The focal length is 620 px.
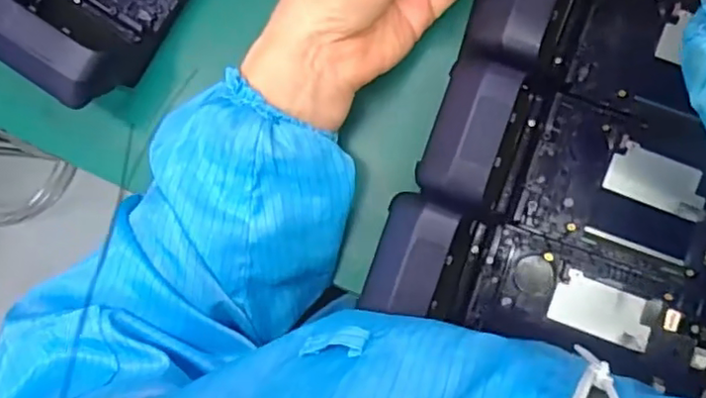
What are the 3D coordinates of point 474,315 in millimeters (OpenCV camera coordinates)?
(69, 65, 365)

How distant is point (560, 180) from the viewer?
36.8 cm

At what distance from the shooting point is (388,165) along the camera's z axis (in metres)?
0.425

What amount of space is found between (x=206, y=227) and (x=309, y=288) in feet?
0.278

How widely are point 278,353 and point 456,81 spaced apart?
0.170 m

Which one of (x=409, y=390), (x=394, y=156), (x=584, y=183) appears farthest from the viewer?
(x=394, y=156)

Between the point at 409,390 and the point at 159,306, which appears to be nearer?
the point at 409,390

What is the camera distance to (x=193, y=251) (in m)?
0.336

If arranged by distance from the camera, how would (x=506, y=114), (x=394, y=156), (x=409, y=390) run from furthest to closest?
(x=394, y=156)
(x=506, y=114)
(x=409, y=390)

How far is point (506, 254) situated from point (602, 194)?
0.067 meters

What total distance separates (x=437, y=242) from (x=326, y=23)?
12.8 centimetres

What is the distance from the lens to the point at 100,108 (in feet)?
1.313

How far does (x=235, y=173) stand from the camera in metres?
0.327

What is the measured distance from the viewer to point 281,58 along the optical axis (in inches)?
12.75

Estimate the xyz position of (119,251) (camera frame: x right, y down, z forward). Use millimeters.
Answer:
(-129, 28, 343)

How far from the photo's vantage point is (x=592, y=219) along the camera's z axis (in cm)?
36.9

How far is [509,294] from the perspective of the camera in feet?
1.210

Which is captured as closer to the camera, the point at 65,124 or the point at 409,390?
the point at 409,390

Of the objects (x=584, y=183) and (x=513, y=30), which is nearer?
(x=513, y=30)

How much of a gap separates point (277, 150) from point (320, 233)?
6.3 centimetres

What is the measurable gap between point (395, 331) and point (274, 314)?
99 mm

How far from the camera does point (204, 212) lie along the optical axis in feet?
1.087

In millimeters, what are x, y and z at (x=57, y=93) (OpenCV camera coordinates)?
(-174, -62, 356)
